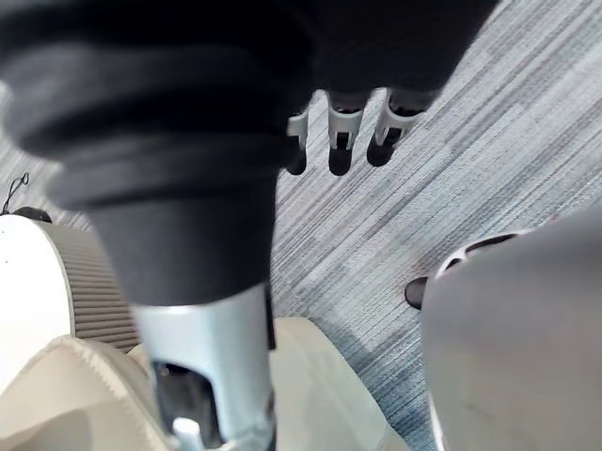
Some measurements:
I'd like the distance from the camera to the surface at [372, 64]. I need it in inches.
2.7 in.

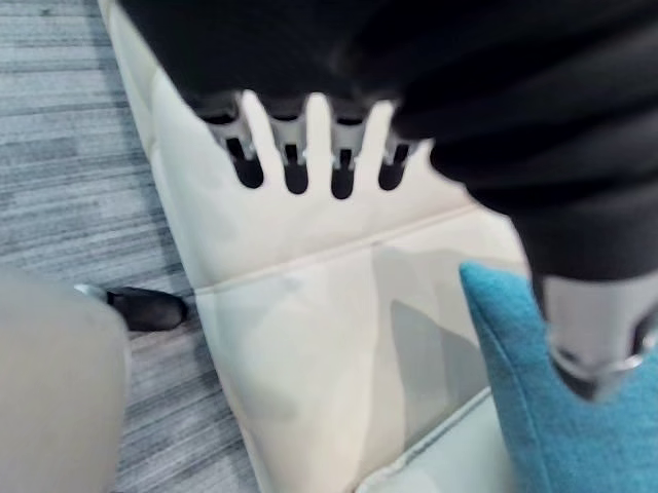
I'd like the distance from the camera to the surface at [315, 62]. I need it in inches.
2.2 in.

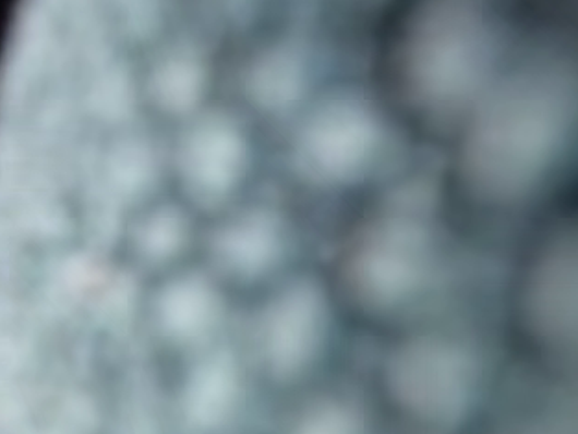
I'd like the distance from the camera to the surface at [23, 41]. I need it in inches.
2.5 in.

